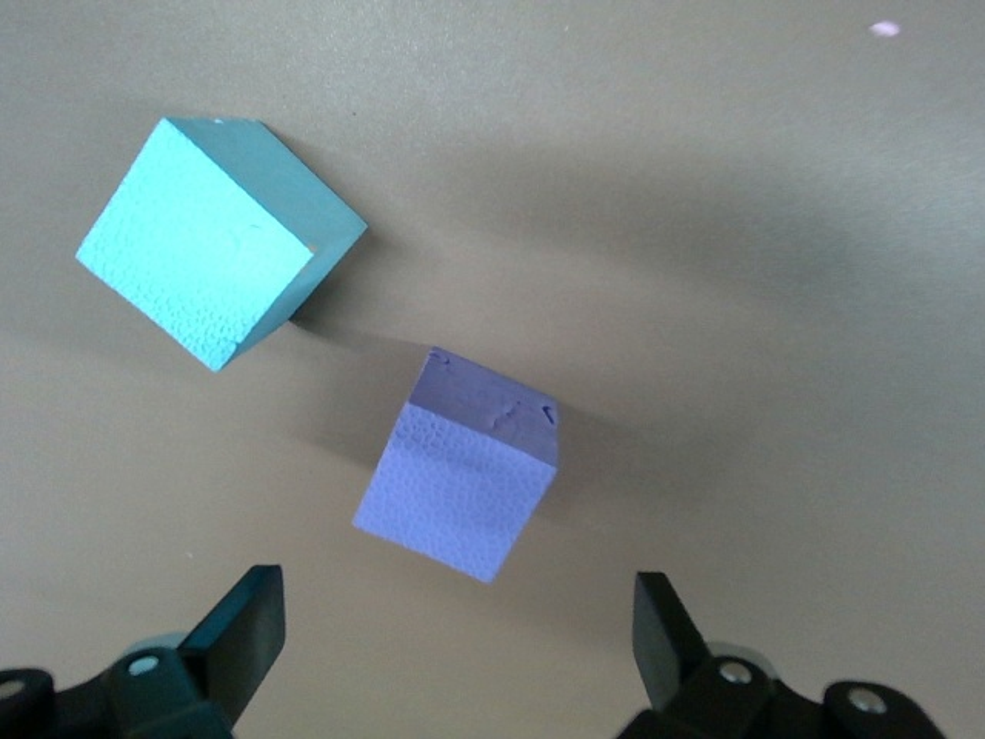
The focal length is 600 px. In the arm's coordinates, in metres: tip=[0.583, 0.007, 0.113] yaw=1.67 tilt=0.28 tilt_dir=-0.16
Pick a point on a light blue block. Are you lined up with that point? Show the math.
Light blue block: pixel (220, 231)
Spot straight below the gripper: (480, 492)
Gap right in the picture ≈ -0.079 m
Gap up in the picture ≈ 0.095 m
Picture right, in the arm's axes = (cos(yaw), sin(yaw)) = (cos(1.67), sin(1.67)) = (-0.099, 0.995)
Picture up, in the arm's axes = (-sin(yaw), cos(yaw)) = (-0.995, -0.099)
Move = gap right × picture right + gap up × picture up = -0.079 × (-0.099, 0.995) + 0.095 × (-0.995, -0.099) = (-0.087, -0.088) m
Target = tip + move = (0.583, 0.007) + (-0.087, -0.088) = (0.496, -0.081) m
Distance to move = √((-0.087)² + (-0.088)²) = 0.124 m
Lined up (within 0.02 m)? 0.124 ≥ 0.02, so no
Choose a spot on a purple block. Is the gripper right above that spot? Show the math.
Purple block: pixel (467, 468)
Spot straight below the gripper: (480, 492)
Gap right in the picture ≈ -0.004 m
Gap up in the picture ≈ 0.010 m
Picture right, in the arm's axes = (cos(yaw), sin(yaw)) = (cos(1.67), sin(1.67)) = (-0.099, 0.995)
Picture up, in the arm's axes = (-sin(yaw), cos(yaw)) = (-0.995, -0.099)
Move = gap right × picture right + gap up × picture up = -0.004 × (-0.099, 0.995) + 0.010 × (-0.995, -0.099) = (-0.010, -0.005) m
Target = tip + move = (0.583, 0.007) + (-0.010, -0.005) = (0.573, 0.002) m
Distance to move = √((-0.010)² + (-0.005)²) = 0.011 m
Lined up (within 0.02 m)? 0.011 < 0.02, so yes
